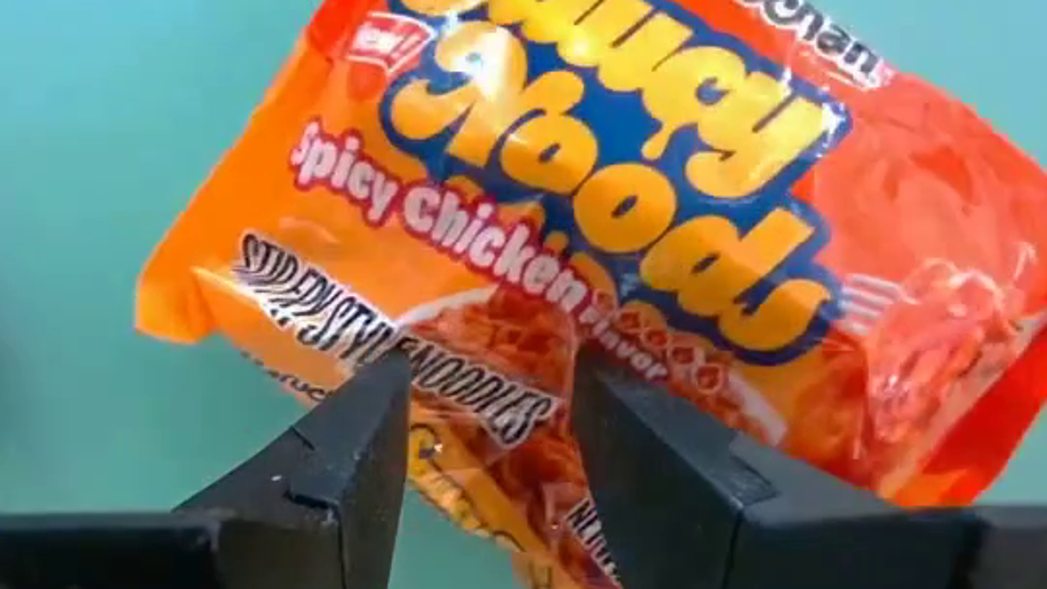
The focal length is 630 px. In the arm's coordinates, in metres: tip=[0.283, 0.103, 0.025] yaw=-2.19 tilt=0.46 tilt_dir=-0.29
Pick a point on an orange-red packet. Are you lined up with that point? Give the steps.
Orange-red packet: pixel (605, 245)
Spot straight below the gripper: (507, 388)
Offset right in the picture ≈ 0.016 m
Offset up in the picture ≈ 0.022 m
Picture right, in the arm's axes = (cos(yaw), sin(yaw)) = (cos(-2.19), sin(-2.19)) = (-0.580, -0.814)
Picture up, in the arm's axes = (-sin(yaw), cos(yaw)) = (0.814, -0.580)
Move = offset right * picture right + offset up * picture up = 0.016 * (-0.580, -0.814) + 0.022 * (0.814, -0.580) = (0.009, -0.026) m
Goal = tip + move = (0.283, 0.103) + (0.009, -0.026) = (0.292, 0.077) m
Length of the move = sqrt(0.009^2 + (-0.026)^2) = 0.028 m
Lined up (within 0.02 m)? 0.028 >= 0.02, so no
